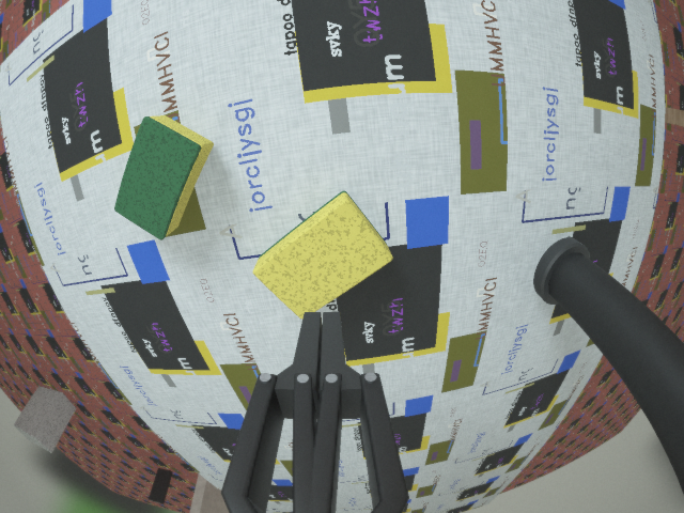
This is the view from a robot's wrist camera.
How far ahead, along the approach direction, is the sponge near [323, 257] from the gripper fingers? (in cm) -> That'd be 10.4 cm.
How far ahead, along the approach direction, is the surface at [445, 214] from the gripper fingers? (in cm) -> That'd be 14.0 cm.
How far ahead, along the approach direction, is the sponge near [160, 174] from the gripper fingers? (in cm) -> That'd be 9.9 cm.
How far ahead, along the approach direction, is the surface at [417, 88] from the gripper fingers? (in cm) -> That'd be 14.2 cm.
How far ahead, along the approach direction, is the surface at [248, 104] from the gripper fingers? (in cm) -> That'd be 13.7 cm.
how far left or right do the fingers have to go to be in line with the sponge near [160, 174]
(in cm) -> Close to 14.0 cm to the left.
